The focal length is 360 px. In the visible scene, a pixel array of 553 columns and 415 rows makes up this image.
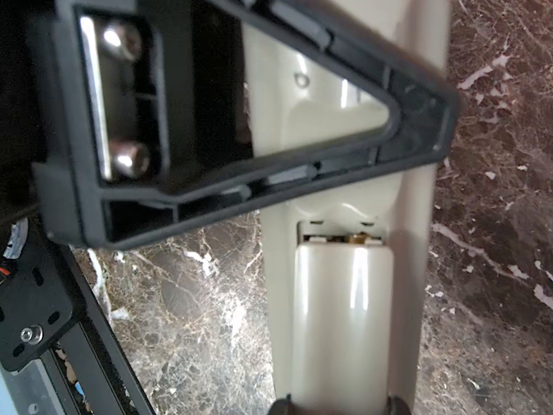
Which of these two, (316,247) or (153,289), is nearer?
(316,247)

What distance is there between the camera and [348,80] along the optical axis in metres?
0.073

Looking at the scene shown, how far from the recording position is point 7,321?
1.037ft

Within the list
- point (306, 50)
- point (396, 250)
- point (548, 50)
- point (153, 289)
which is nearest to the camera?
point (306, 50)

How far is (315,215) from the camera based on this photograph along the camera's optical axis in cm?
9.5

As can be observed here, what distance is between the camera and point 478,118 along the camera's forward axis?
0.229m

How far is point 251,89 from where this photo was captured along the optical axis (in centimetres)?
9.3

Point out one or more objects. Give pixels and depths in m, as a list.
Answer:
- battery (341,324): 0.084 m
- remote control (414,212): 0.091 m

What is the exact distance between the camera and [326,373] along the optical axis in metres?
0.084

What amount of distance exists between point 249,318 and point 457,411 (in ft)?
0.473

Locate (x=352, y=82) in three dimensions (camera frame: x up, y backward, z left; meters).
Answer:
(0.024, -0.073, -0.016)

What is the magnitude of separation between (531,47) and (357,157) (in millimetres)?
233

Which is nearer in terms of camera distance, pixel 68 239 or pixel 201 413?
pixel 68 239

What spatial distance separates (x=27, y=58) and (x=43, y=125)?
0.011 metres

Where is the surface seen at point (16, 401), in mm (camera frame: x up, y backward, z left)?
(-137, -306, 191)

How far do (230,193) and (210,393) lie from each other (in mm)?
213

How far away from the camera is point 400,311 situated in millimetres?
92

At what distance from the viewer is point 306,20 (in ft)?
0.234
